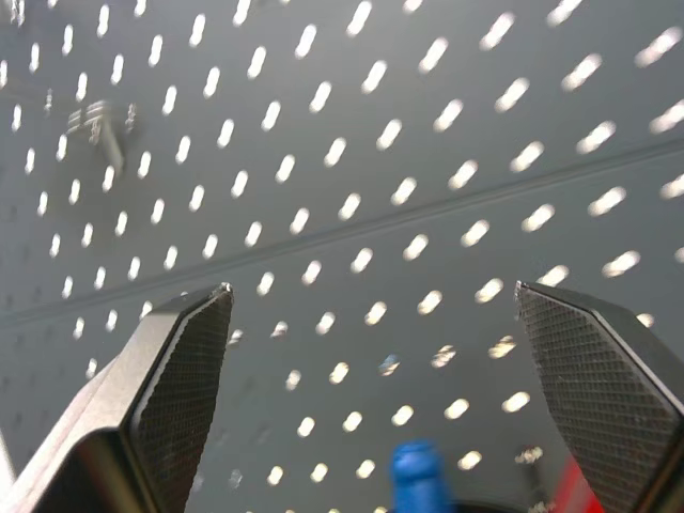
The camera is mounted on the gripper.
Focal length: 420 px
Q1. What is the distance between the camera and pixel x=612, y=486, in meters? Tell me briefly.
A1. The distance between the lens and pixel x=612, y=486 is 0.069 meters.

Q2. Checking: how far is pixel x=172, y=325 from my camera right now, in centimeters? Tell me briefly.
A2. From the viewpoint of this photo, pixel x=172, y=325 is 7.3 centimeters away.

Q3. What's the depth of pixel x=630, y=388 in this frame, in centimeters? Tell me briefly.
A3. The z-distance from the camera to pixel x=630, y=388 is 6.5 centimeters.

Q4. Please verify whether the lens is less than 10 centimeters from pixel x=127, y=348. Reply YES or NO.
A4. YES

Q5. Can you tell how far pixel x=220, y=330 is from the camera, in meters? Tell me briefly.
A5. From where the picture was taken, pixel x=220, y=330 is about 0.093 meters away.

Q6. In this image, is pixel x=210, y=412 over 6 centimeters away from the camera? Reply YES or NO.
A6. YES

